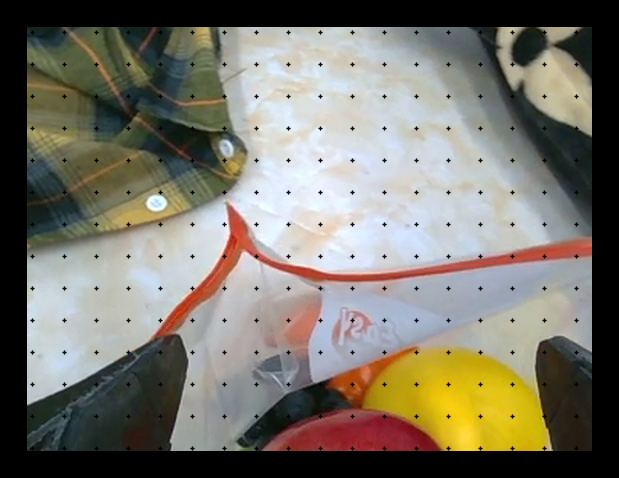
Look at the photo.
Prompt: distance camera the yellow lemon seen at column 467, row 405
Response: Approx. 9.8 in

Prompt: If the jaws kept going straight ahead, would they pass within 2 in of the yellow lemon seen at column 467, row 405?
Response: No

